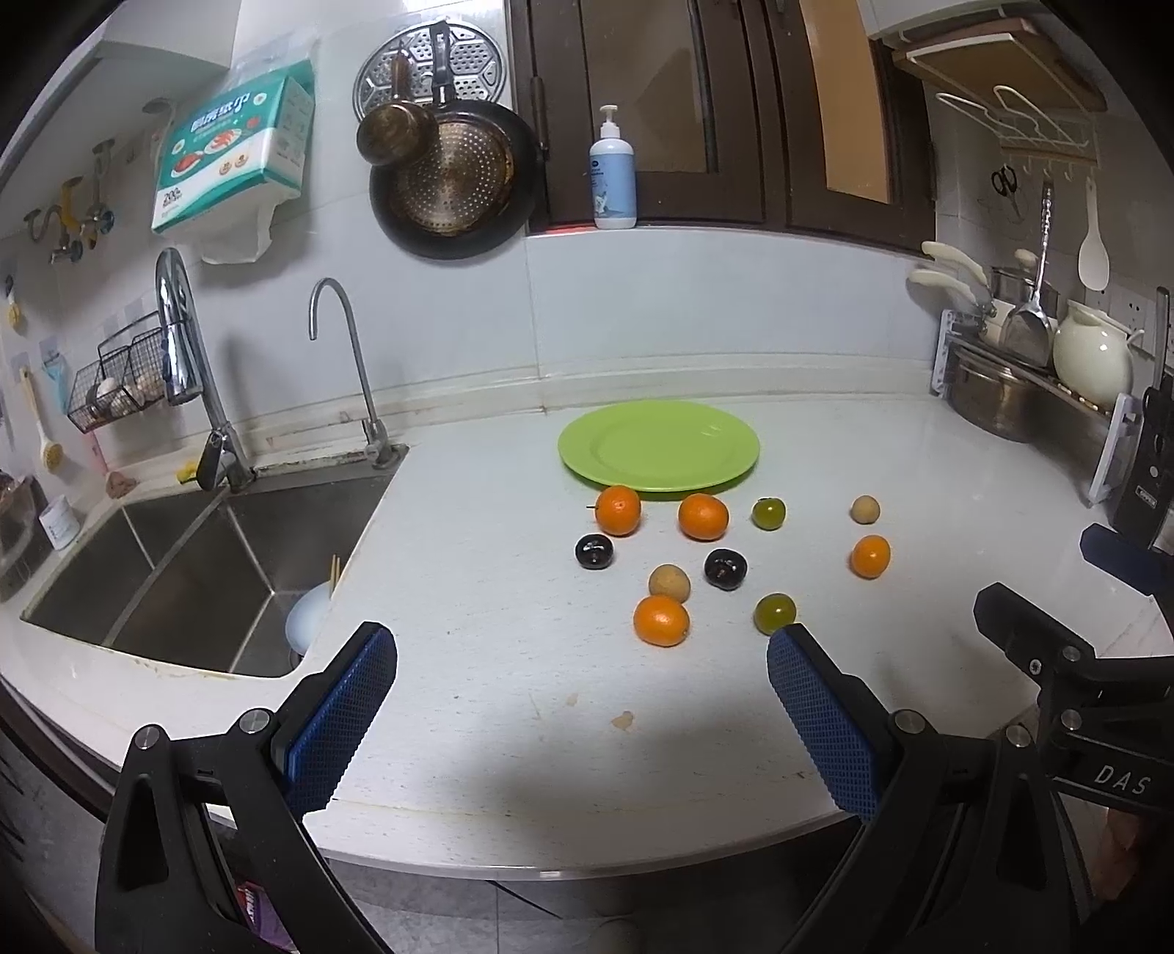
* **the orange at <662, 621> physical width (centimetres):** 3.4
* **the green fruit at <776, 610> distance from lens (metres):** 0.257
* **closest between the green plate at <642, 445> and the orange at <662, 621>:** orange
